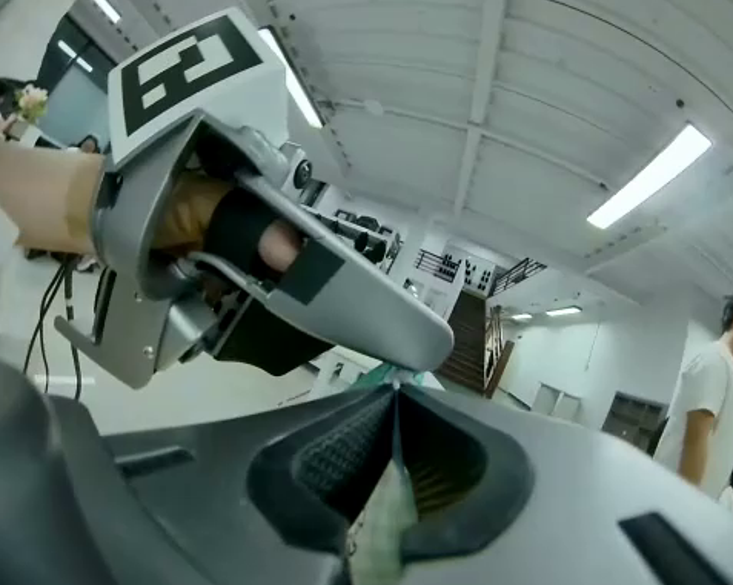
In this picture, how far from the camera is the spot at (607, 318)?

about 2.86 m

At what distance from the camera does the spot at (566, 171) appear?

about 1.56 m

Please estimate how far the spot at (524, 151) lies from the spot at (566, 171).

about 0.46 m

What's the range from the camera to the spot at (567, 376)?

about 3.39 m

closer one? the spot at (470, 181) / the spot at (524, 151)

the spot at (524, 151)

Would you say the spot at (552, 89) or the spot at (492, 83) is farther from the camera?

the spot at (492, 83)

